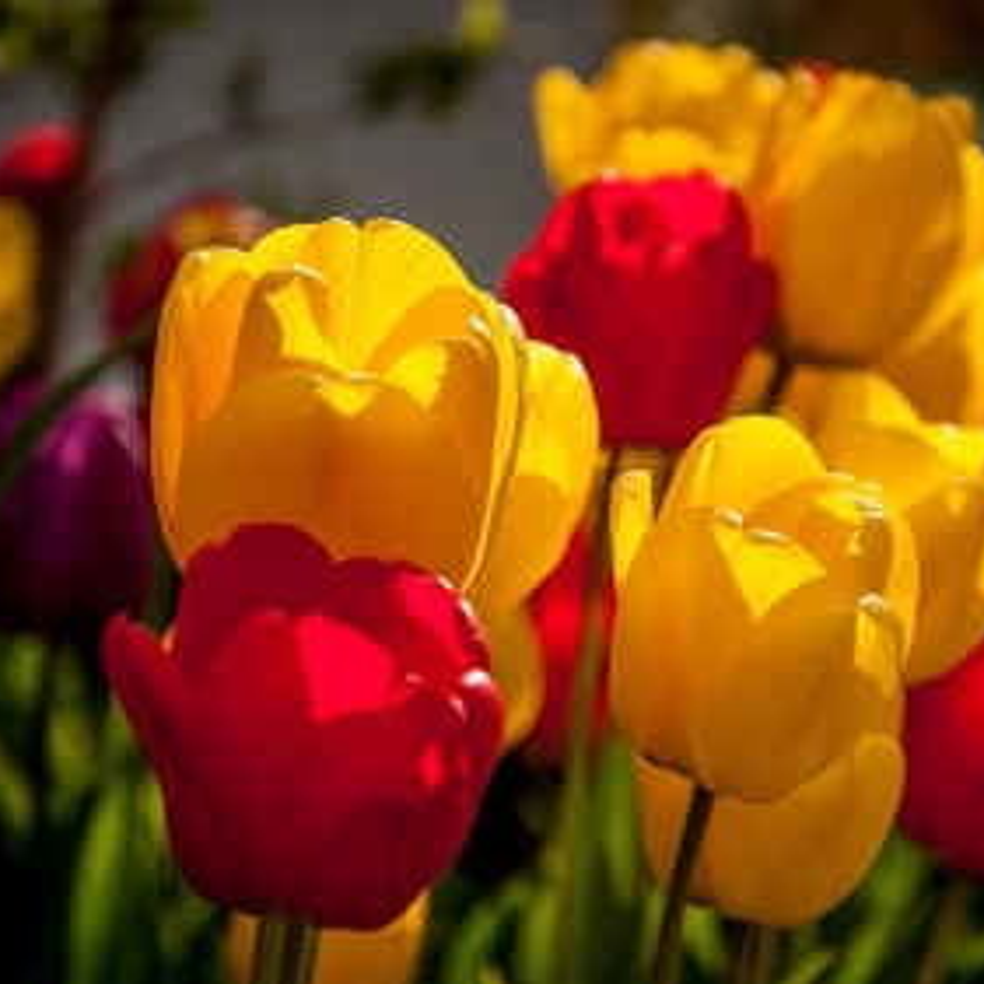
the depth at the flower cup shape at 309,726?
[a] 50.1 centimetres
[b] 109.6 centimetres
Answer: a
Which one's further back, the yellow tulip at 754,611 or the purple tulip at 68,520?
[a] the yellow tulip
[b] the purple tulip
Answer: b
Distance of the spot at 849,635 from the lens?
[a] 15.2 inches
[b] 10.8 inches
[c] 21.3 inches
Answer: c
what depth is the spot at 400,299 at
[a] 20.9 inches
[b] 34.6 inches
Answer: a
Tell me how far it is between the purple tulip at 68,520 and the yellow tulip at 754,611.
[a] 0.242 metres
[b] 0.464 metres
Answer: a
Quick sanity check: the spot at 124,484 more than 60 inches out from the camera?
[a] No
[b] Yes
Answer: a
